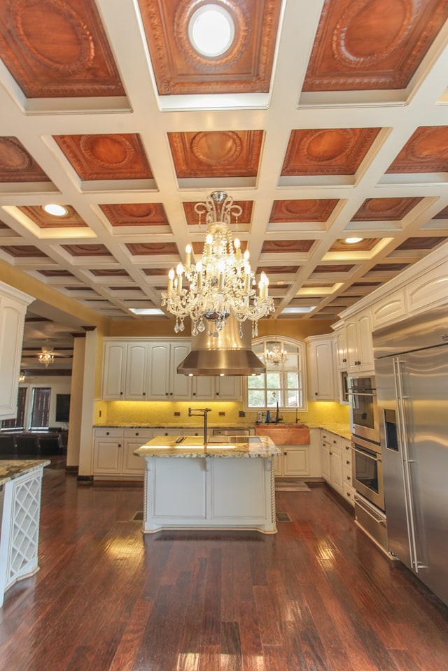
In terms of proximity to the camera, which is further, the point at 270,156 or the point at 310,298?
the point at 310,298

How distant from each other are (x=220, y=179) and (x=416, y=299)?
2.04 metres

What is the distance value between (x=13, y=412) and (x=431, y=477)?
3.96m

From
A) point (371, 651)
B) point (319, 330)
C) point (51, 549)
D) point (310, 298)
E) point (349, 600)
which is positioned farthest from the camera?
point (319, 330)

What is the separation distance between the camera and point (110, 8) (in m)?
1.36

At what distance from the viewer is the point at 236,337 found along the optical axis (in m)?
4.30

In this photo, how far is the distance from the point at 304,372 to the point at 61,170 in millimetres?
5651

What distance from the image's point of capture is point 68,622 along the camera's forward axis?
2.36m

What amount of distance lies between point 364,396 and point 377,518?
129cm

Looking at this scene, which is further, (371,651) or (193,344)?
(193,344)

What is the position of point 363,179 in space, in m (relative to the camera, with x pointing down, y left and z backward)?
(-1.16, -1.04, -2.50)

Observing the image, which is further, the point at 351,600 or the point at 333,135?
the point at 351,600

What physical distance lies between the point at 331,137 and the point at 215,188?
0.91 meters

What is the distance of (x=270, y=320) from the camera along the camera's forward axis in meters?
7.19

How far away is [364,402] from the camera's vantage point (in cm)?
404

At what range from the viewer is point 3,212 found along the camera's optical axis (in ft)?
9.78

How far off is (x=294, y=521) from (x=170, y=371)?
141 inches

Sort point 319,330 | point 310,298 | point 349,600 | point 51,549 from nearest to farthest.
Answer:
point 349,600 < point 51,549 < point 310,298 < point 319,330

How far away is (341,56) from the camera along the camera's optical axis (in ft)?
5.47

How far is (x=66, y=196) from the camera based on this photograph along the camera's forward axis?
8.87 ft

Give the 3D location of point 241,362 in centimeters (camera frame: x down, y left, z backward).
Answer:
(33, -22, -406)

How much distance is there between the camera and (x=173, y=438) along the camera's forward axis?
4.80 m

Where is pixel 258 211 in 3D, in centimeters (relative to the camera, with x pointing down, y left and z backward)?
(-109, -31, -296)
